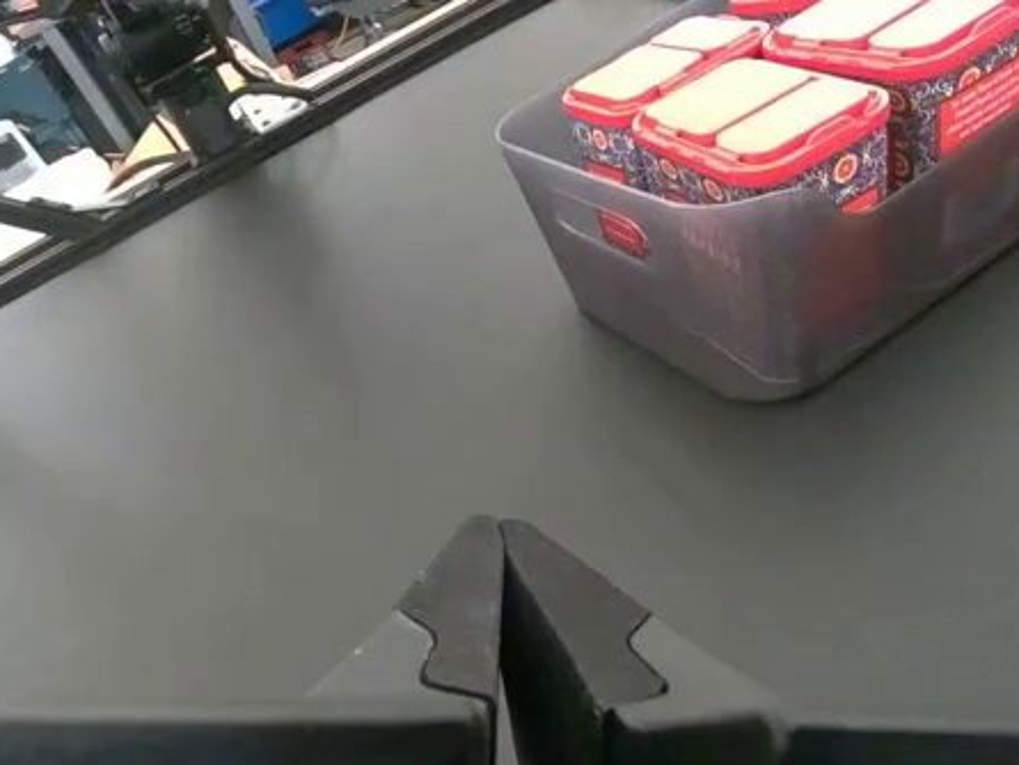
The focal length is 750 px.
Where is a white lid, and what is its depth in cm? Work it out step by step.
Pixel: (745, 81)
Edge pixels: (667, 125), (780, 64)
Size in pixels = √((780 - 667)² + (125 - 64)²) = 128 px
Actual size ≈ 3.9 cm
Depth = focal length × actual size / size in pixels = 750 × 3.9 / 128 = 22.9 cm
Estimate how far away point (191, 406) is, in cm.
39.3
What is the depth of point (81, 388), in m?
0.46
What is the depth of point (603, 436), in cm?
26.7
